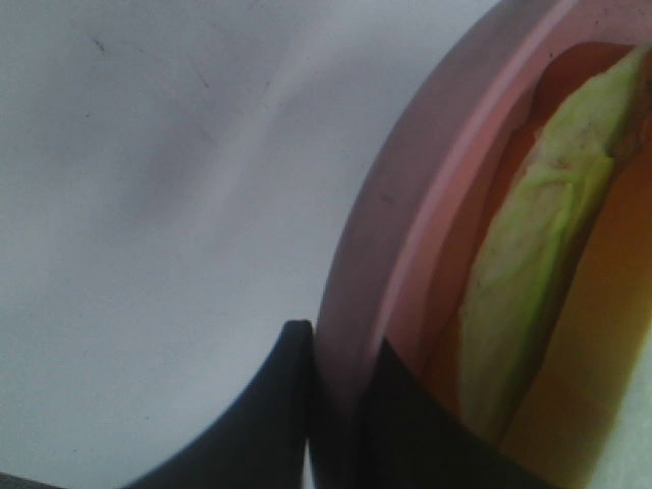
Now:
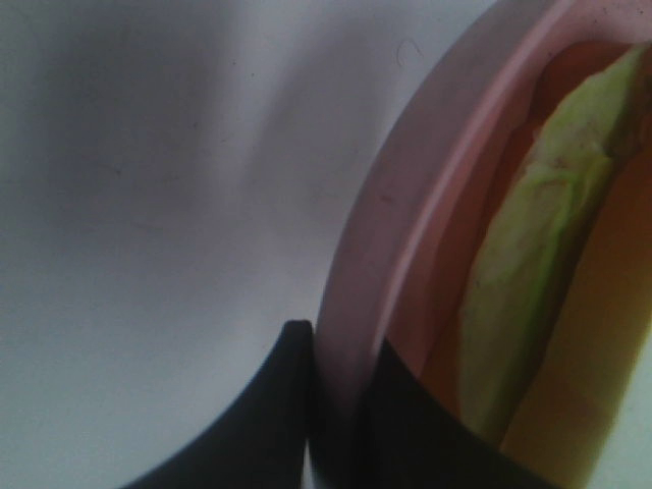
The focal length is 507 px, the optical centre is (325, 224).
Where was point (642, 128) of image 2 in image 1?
moved
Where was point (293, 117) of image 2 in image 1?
[326, 119]
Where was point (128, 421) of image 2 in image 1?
[119, 283]
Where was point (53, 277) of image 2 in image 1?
[125, 137]
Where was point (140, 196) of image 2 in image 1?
[206, 114]
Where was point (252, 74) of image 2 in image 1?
[310, 74]
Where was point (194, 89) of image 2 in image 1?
[270, 63]
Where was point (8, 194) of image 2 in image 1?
[128, 64]
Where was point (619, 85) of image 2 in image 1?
moved
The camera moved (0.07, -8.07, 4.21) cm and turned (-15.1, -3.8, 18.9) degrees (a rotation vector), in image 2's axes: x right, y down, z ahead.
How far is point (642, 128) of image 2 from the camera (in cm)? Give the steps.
Same point in image 1: it moved, so can't triangulate
Depth by eye ≈ 11.7 cm
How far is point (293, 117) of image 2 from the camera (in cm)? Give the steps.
Same point in image 1: (326, 119)
Lens distortion: small
With the camera's turn undone = (326, 119) rotated by (15.1, 3.8, -18.9) degrees = (300, -29)
Disparity in y = -29 − 117 = -146 px
Pixels from centre = -29 − 224 = -253 px
Depth = (focal length × move down − pixels from centre × move ahead) ÷ disparity = (507 × (-8.07) − (-253) × 4.21) ÷ (-146) = (-4091.49 − (-1065.13)) ÷ (-146) = -3026.36 ÷ (-146) = 20.7 cm
